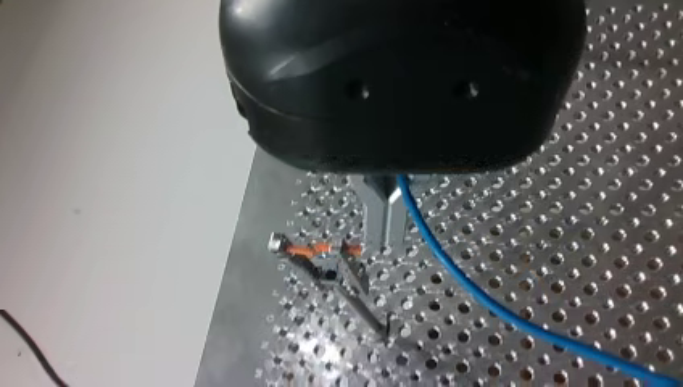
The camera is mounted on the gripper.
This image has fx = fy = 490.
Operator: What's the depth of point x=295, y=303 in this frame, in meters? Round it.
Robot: 0.37
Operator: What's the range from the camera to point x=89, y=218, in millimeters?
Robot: 469
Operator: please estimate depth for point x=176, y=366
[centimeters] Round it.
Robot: 38
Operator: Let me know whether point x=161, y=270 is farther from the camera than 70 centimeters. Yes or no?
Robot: no
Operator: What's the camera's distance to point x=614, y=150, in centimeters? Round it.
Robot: 37
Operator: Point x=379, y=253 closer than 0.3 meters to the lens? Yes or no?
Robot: no
